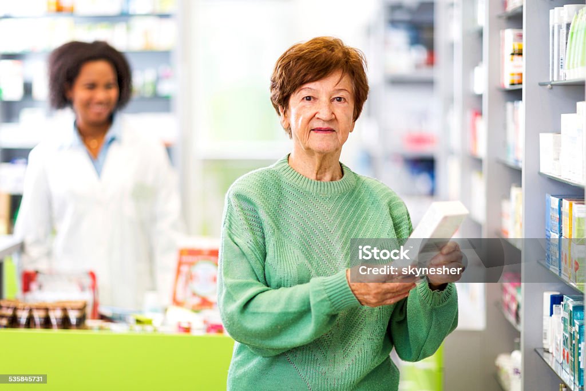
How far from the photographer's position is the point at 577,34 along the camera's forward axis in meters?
2.11

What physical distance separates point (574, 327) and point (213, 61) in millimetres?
5575

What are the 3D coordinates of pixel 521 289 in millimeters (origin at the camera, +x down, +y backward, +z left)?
(366, -2643, -893)

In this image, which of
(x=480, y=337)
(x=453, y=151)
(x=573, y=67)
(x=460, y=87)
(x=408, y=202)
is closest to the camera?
(x=573, y=67)

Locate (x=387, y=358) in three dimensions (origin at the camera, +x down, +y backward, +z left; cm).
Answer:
(46, -191, -27)

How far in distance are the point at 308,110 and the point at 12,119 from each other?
15.9 feet

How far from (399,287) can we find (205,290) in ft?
5.03

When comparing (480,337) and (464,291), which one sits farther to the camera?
(464,291)

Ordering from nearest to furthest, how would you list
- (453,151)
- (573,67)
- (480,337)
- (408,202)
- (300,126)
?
(300,126) < (573,67) < (480,337) < (453,151) < (408,202)

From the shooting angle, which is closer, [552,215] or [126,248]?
[552,215]

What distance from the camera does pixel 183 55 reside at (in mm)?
5371

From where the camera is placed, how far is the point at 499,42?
3285mm

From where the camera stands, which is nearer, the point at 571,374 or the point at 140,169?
the point at 571,374

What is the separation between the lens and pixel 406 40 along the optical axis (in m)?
6.25

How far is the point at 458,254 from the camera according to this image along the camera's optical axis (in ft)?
5.31

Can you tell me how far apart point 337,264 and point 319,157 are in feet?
0.96

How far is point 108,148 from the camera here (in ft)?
11.2

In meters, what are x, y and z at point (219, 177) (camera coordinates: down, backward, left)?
(-0.17, -6.18, 0.67)

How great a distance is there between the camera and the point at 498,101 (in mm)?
3375

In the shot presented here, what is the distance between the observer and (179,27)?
531 centimetres

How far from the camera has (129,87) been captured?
3596mm

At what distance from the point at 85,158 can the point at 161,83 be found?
2.45 metres

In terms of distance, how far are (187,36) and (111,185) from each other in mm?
2358
